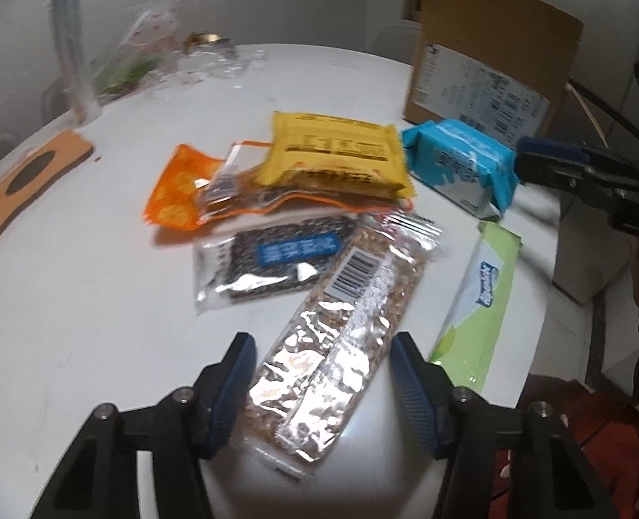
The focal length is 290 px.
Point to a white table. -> column 87, row 274
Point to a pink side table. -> I can't see the pink side table here.
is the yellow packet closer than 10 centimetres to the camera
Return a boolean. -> False
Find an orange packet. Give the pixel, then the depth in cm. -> column 177, row 193, 17 centimetres
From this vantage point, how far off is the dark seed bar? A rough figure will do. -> 15 centimetres.
